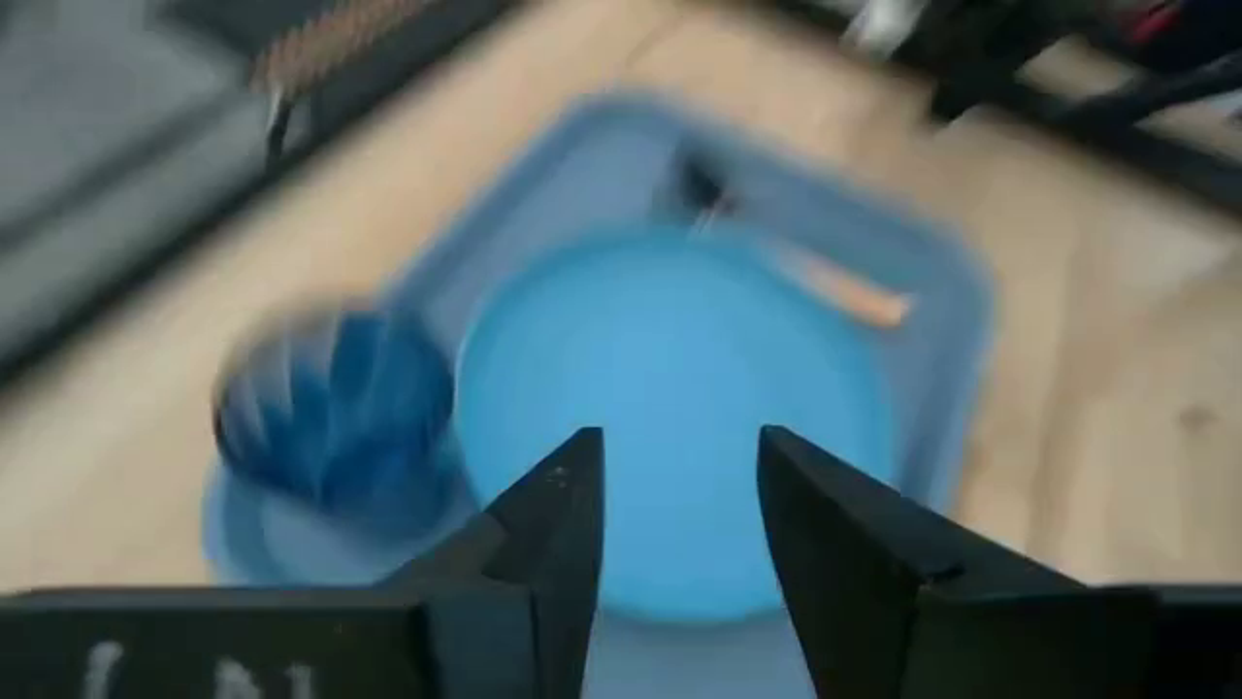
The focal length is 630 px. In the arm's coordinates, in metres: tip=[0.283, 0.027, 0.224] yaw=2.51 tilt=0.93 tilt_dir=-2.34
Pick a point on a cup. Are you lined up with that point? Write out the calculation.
Cup: at (346, 406)
Where the gripper would land if it went straight down: (568, 650)
Error right in the picture ≈ -0.100 m
Error up in the picture ≈ 0.072 m
Picture right, in the arm's axes = (cos(yaw), sin(yaw)) = (cos(2.51), sin(2.51)) = (-0.807, 0.590)
Picture up, in the arm's axes = (-sin(yaw), cos(yaw)) = (-0.590, -0.807)
Move = error right * picture right + error up * picture up = -0.100 * (-0.807, 0.590) + 0.072 * (-0.590, -0.807) = (0.038, -0.117) m
Target = tip + move = (0.283, 0.027) + (0.038, -0.117) = (0.321, -0.090) m
Length of the move = sqrt(0.038^2 + (-0.117)^2) = 0.123 m
Lined up (within 0.02 m)? 0.123 >= 0.02, so no
